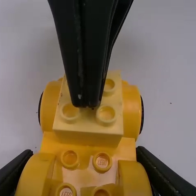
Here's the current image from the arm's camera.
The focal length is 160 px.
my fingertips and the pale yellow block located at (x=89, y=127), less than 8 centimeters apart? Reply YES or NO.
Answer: YES
